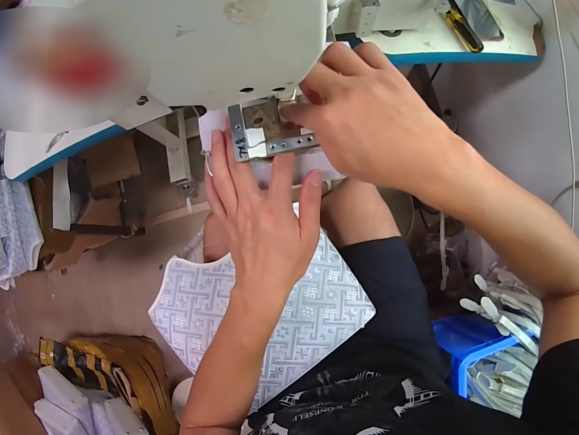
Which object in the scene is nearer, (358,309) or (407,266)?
(358,309)

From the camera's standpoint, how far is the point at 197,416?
1.096 ft

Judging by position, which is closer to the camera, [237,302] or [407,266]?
[237,302]

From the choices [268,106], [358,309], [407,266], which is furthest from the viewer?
[407,266]

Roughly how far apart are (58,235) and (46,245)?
0.155 ft

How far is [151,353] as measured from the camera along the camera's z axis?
3.623ft

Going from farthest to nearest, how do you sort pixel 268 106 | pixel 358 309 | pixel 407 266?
pixel 407 266 → pixel 358 309 → pixel 268 106

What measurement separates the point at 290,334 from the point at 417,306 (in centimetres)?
23.9

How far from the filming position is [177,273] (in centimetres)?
47.3

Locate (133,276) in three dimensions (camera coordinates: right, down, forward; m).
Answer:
(-0.638, 0.225, 1.171)

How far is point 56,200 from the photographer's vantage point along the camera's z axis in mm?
642

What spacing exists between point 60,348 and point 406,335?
1261mm

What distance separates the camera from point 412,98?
0.227 meters

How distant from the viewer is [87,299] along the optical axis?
1.168 meters

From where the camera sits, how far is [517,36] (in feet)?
1.400

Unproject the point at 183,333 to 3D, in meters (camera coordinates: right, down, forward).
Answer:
(-0.166, 0.172, 0.446)

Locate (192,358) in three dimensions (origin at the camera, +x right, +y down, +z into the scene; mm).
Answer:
(-153, 210, 436)

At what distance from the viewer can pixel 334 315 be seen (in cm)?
45.7

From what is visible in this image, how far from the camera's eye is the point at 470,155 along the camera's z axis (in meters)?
0.214

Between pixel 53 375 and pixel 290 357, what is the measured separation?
1.098m

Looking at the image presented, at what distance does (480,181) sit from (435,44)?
14.29 inches

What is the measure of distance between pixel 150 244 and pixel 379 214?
94.9 centimetres

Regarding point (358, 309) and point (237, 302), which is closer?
point (237, 302)
